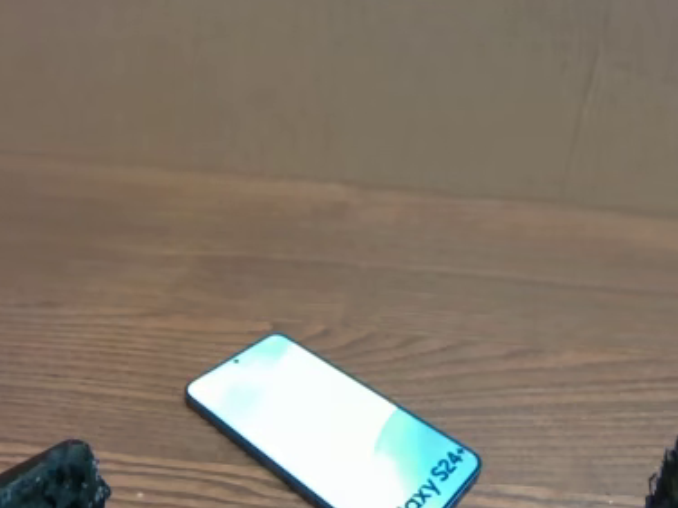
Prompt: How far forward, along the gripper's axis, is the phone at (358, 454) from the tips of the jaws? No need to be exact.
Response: Close to 6 in.

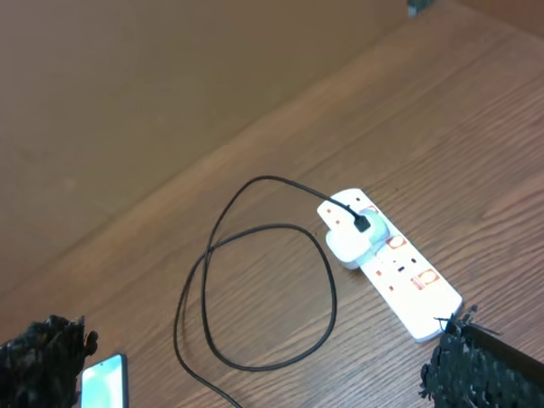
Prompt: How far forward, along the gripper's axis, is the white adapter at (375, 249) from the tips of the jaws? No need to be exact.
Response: Close to 12 in.

